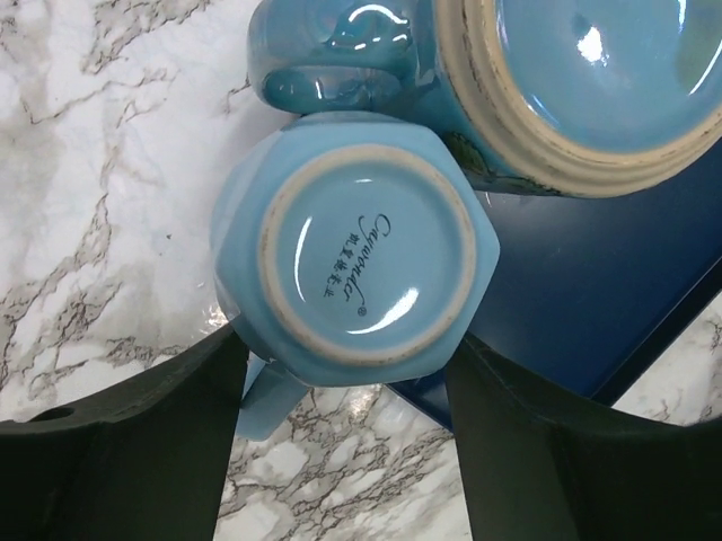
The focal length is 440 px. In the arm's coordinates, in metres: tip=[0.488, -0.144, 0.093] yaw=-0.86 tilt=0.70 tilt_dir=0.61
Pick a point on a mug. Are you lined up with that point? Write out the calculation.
Mug: pixel (354, 242)
Going straight down, the gripper lands at: (345, 331)
Error right in the image ≈ 0.000 m
Error up in the image ≈ 0.035 m
Image right, in the arm's axes = (cos(yaw), sin(yaw)) = (cos(-0.86), sin(-0.86)) = (0.652, -0.758)
Image up, in the arm's axes = (-sin(yaw), cos(yaw)) = (0.758, 0.652)
Move = error right × image right + error up × image up = 0.000 × (0.652, -0.758) + 0.035 × (0.758, 0.652) = (0.027, 0.023) m
Goal = tip + move = (0.488, -0.144) + (0.027, 0.023) = (0.515, -0.121) m
Length of the move = √(0.027² + 0.023²) = 0.035 m
Lined up (within 0.02 m)? 0.035 ≥ 0.02, so no
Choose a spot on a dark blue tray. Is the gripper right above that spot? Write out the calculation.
Dark blue tray: pixel (600, 281)
Going straight down, the gripper lands at: (345, 331)
Error right in the image ≈ 0.138 m
Error up in the image ≈ 0.001 m
Image right, in the arm's axes = (cos(yaw), sin(yaw)) = (cos(-0.86), sin(-0.86)) = (0.652, -0.758)
Image up, in the arm's axes = (-sin(yaw), cos(yaw)) = (0.758, 0.652)
Move = error right × image right + error up × image up = 0.138 × (0.652, -0.758) + 0.001 × (0.758, 0.652) = (0.091, -0.104) m
Goal = tip + move = (0.488, -0.144) + (0.091, -0.104) = (0.579, -0.248) m
Length of the move = √(0.091² + (-0.104)²) = 0.138 m
Lined up (within 0.02 m)? 0.138 ≥ 0.02, so no
